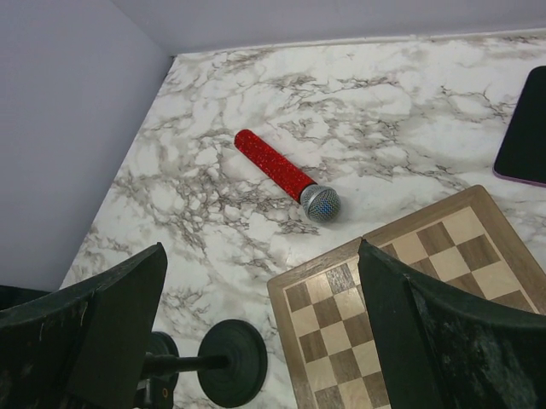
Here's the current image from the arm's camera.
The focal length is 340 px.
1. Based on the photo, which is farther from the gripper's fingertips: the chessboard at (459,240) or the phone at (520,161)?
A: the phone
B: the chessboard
A
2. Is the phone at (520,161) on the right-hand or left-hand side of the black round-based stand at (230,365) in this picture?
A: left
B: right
B
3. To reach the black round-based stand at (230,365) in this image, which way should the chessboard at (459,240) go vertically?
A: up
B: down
B
